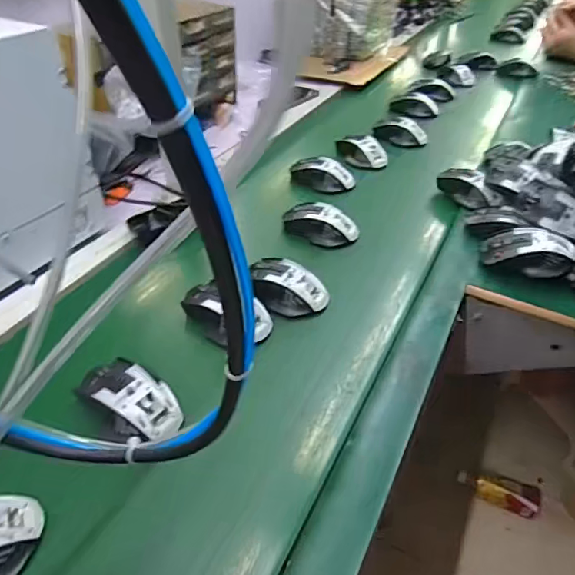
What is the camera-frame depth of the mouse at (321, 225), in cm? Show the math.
Edge pixels: (287, 211), (357, 240)
Real size parallel to the image plane ~ 11.5 cm
Apparent size = sqrt((357 - 287)**2 + (240 - 211)**2) = 76 px
Focal length ~ 480 px
Distance = focal length * real size / apparent size = 480 * 11.5 / 76 = 72.6 cm
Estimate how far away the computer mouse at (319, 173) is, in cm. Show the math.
Edge pixels: (291, 165), (356, 184)
Real size parallel to the image plane ~ 11.9 cm
Apparent size = sqrt((356 - 291)**2 + (184 - 165)**2) = 68 px
Distance = focal length * real size / apparent size = 480 * 11.9 / 68 = 84.0 cm
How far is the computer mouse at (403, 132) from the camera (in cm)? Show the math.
Edge pixels: (372, 127), (427, 137)
Real size parallel to the image plane ~ 11.6 cm
Apparent size = sqrt((427 - 372)**2 + (137 - 127)**2) = 56 px
Distance = focal length * real size / apparent size = 480 * 11.6 / 56 = 99.4 cm
